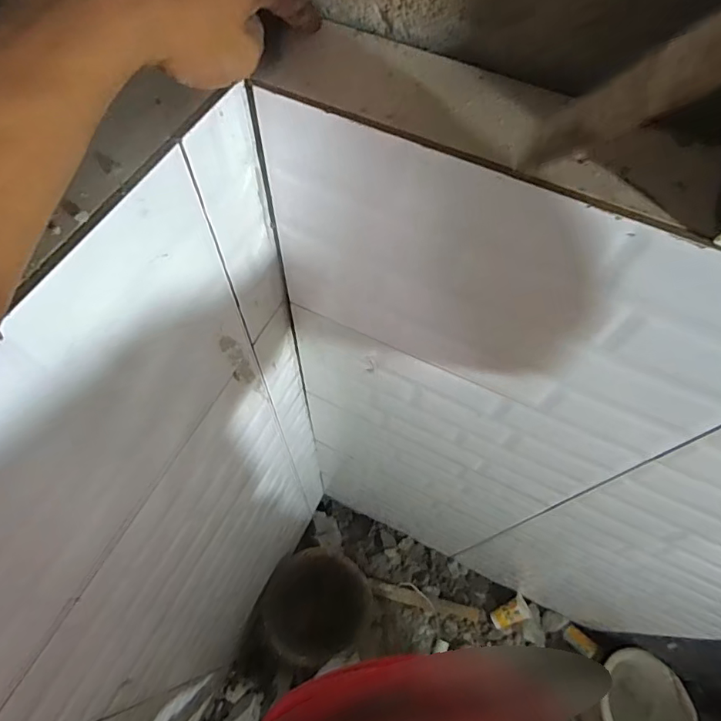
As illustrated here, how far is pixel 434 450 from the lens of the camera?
2.374ft

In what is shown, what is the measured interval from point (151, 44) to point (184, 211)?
0.364ft

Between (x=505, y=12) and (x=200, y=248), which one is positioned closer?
(x=505, y=12)

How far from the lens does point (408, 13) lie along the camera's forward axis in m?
0.33

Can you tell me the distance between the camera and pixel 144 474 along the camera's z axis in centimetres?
41.5

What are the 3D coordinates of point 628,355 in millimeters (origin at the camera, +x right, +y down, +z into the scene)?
(200, -4, 364)

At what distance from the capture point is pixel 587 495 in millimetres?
629

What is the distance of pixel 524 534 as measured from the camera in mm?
1010

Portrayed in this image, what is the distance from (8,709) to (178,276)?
13.89 inches

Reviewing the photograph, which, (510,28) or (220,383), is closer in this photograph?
(510,28)

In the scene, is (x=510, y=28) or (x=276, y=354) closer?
(x=510, y=28)

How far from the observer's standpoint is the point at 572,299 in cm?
34.2

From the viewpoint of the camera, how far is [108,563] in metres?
0.42

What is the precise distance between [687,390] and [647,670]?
122.3cm

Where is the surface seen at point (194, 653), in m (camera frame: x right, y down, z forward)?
(-0.289, 0.511, 0.848)

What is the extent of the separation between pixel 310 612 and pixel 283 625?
70mm

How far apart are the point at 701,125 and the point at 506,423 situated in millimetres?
328

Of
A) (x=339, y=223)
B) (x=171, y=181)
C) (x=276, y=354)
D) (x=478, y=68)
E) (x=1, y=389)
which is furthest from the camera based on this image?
(x=276, y=354)

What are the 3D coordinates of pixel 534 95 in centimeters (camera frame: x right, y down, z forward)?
(11.3, -17.2, 31.6)

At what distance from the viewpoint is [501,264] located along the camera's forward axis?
1.131 feet

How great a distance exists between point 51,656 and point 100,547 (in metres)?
0.10

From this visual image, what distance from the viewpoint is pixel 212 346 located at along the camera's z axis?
434mm

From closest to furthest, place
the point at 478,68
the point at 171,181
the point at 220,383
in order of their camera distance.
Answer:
the point at 171,181
the point at 478,68
the point at 220,383
